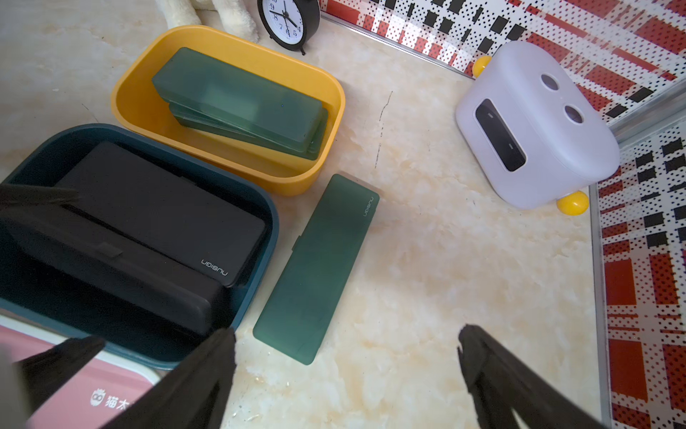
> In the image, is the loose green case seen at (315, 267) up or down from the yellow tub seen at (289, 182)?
down
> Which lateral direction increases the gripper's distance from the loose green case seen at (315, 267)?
right
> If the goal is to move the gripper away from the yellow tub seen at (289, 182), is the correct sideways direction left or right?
right
